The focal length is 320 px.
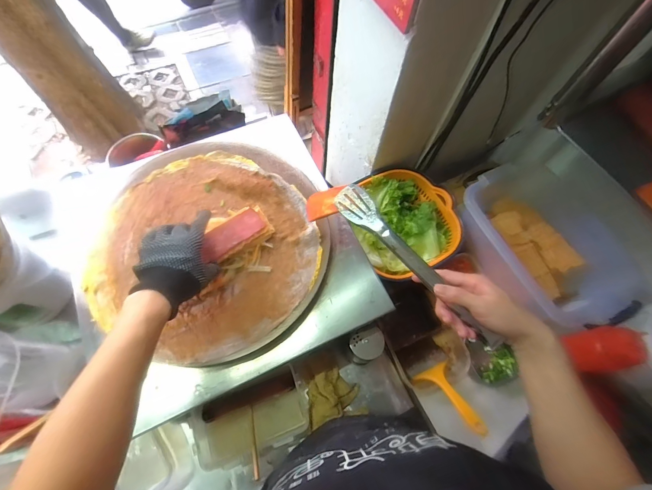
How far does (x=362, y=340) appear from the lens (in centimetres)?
56.6

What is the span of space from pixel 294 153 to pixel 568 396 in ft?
1.845

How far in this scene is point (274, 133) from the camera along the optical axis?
65.3 centimetres

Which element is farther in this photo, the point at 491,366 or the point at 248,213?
the point at 491,366

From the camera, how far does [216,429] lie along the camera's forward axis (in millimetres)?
590

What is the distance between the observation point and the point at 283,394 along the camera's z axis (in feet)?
1.986

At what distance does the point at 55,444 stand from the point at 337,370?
1.519 feet

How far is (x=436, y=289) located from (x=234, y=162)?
40.9 cm

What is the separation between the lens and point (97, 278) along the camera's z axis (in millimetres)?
491

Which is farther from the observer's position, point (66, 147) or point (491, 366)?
point (66, 147)

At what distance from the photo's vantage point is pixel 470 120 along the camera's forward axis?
0.700m

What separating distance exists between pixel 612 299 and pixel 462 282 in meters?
0.425

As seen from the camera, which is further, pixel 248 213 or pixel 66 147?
pixel 66 147

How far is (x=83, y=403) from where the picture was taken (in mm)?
279

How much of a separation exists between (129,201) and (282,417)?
47.6 cm

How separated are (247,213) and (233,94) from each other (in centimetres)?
209.2

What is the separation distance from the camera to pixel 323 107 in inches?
35.45

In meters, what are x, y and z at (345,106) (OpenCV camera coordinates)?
(0.044, -0.319, 0.735)

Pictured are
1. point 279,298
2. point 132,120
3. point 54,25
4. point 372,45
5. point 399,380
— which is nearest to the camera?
point 279,298

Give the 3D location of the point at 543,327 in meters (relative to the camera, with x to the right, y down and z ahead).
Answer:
(0.250, 0.095, 0.367)

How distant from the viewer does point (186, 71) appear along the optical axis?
2.391 metres

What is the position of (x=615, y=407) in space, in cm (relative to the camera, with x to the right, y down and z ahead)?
(63.0, 35.4, 69.4)

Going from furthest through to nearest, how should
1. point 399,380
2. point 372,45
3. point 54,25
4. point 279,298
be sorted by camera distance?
point 54,25 > point 399,380 > point 372,45 > point 279,298
